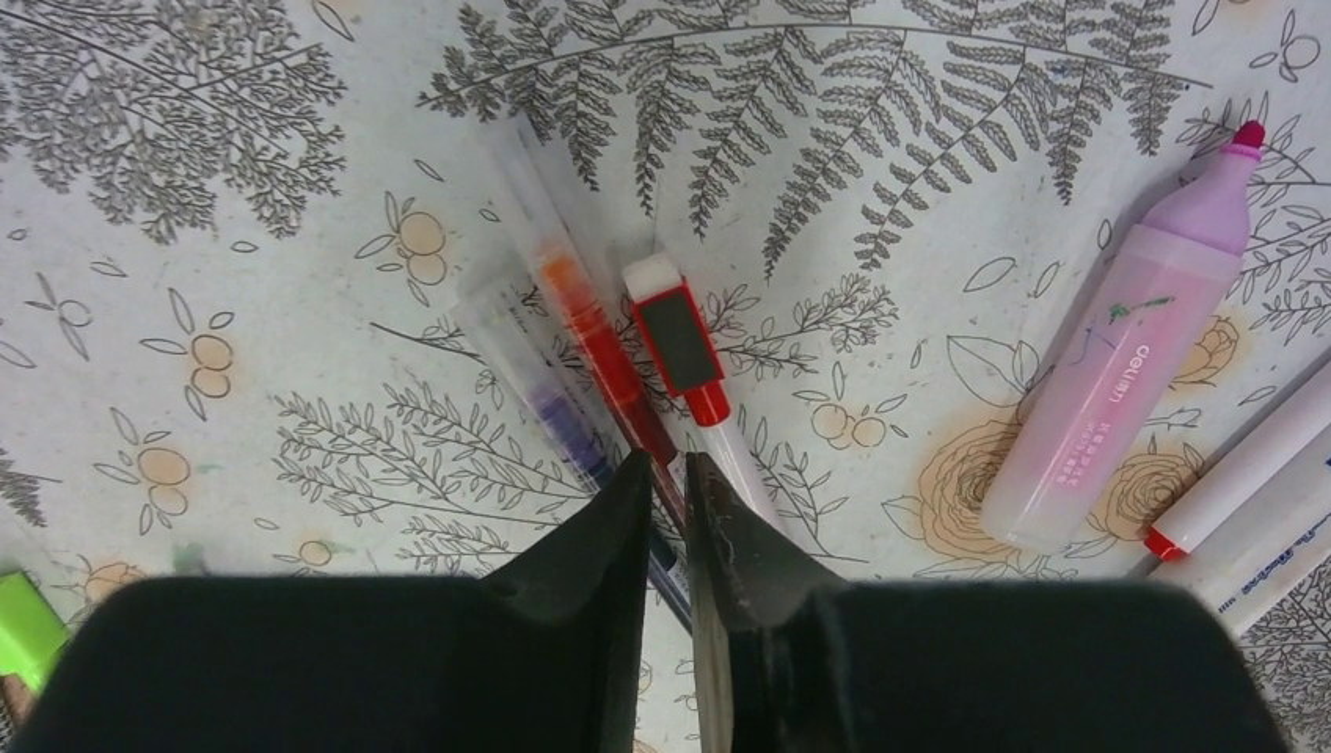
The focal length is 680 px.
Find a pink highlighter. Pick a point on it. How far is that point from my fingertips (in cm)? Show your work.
Where the fingertips would meet: pixel (667, 467), depth ≈ 14.9 cm
Pink highlighter: pixel (1130, 377), depth ≈ 14.8 cm
Ahead = object depth - fingertip depth = 14.8 - 14.9 = -0.1 cm
Right of the fingertips ≈ 10.2 cm
Down from the fingertips ≈ -2.0 cm
Total distance = sqrt(ahead^2 + right^2 + down^2) = sqrt((-0.1)^2 + 10.2^2 + (-2.0)^2) = 10.4 cm
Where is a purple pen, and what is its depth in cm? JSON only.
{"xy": [550, 413], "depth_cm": 16.1}
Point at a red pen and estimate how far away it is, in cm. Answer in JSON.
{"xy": [595, 338], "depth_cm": 15.1}
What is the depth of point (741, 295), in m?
0.156
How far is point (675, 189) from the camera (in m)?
0.148
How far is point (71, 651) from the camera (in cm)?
3.2
